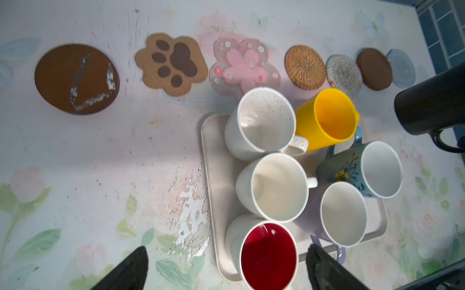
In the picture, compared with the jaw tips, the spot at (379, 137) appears higher.
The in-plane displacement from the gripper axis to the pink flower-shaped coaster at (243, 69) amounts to 0.032 m right and 0.081 m up.
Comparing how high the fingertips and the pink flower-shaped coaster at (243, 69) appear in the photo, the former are lower.
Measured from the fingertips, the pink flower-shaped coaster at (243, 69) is 0.323 m away.
